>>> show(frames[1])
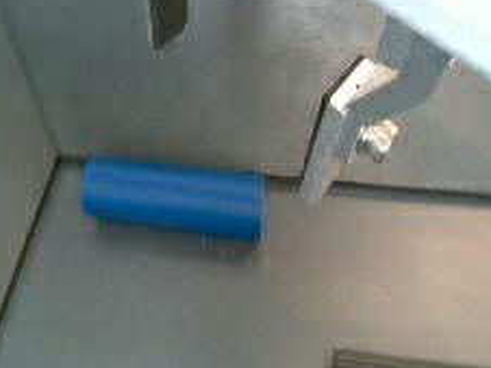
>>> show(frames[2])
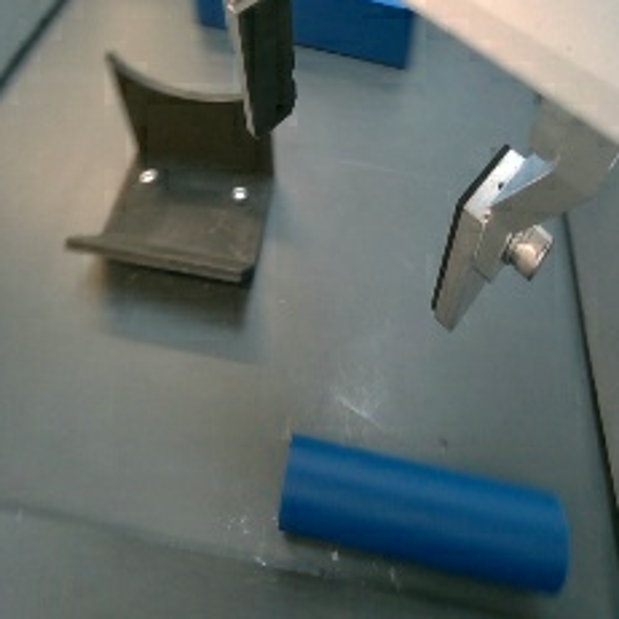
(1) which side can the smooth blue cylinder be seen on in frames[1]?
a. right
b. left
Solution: b
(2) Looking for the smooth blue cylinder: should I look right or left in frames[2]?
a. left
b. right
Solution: b
